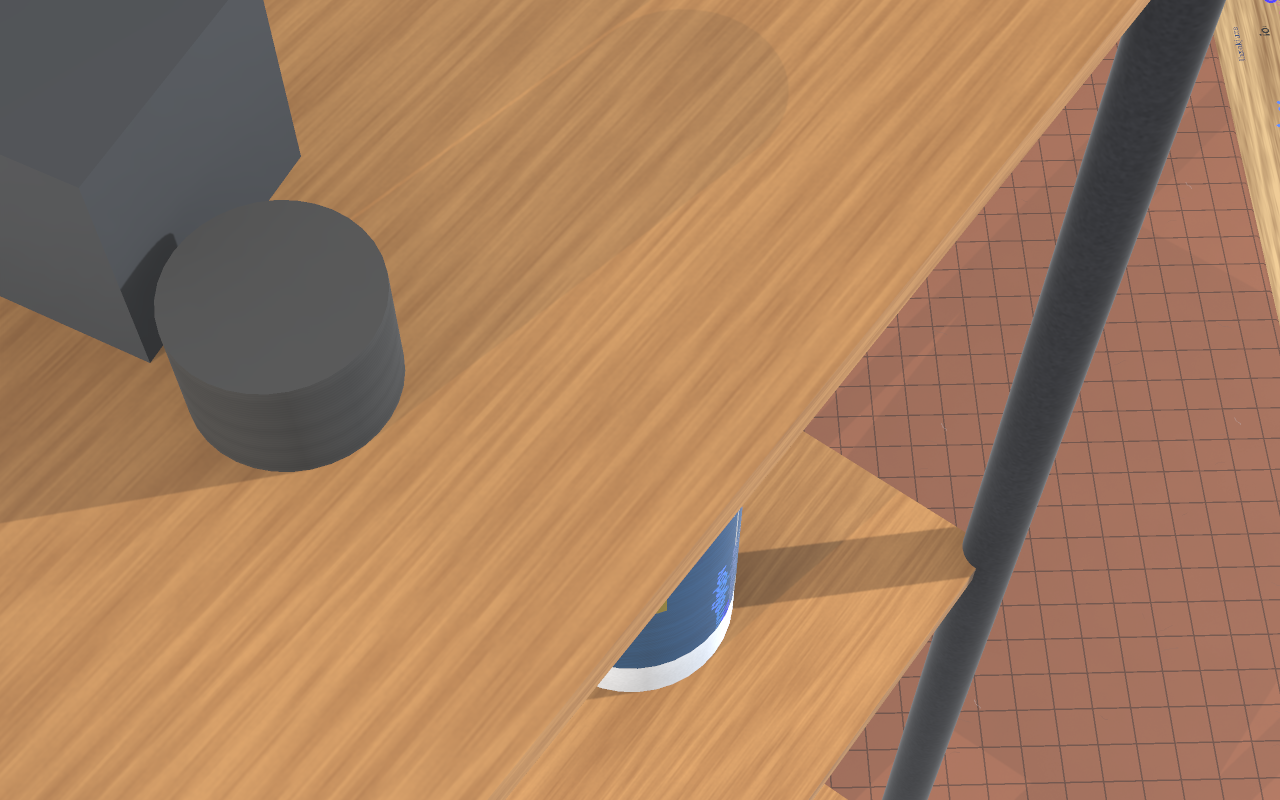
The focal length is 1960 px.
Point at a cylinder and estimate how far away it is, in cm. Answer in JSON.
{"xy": [282, 334], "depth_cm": 24.9}
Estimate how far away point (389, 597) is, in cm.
25.2
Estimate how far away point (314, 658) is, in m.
0.248
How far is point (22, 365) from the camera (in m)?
0.270
